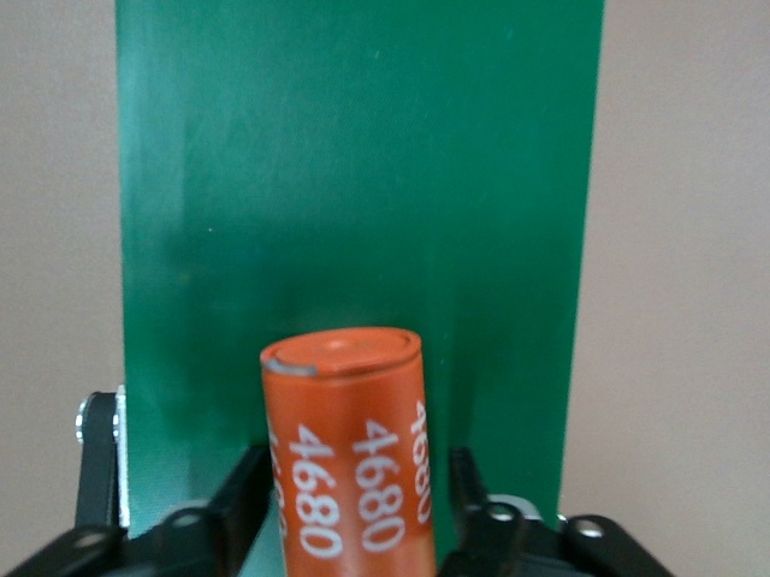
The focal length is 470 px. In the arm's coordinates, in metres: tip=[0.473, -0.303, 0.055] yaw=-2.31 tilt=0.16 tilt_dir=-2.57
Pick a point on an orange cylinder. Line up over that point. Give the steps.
Orange cylinder: at (351, 457)
Where the gripper would land: (359, 469)
Error right in the image ≈ -0.006 m
Error up in the image ≈ 0.029 m
Image right, in the arm's axes = (cos(yaw), sin(yaw)) = (cos(-2.31), sin(-2.31)) = (-0.674, -0.739)
Image up, in the arm's axes = (-sin(yaw), cos(yaw)) = (0.739, -0.674)
Move = error right * image right + error up * image up = -0.006 * (-0.674, -0.739) + 0.029 * (0.739, -0.674) = (0.025, -0.015) m
Goal = tip + move = (0.473, -0.303) + (0.025, -0.015) = (0.498, -0.318) m
Length of the move = sqrt(0.025^2 + (-0.015)^2) = 0.029 m
Already lined up (within 0.02 m)? 0.029 >= 0.02, so no
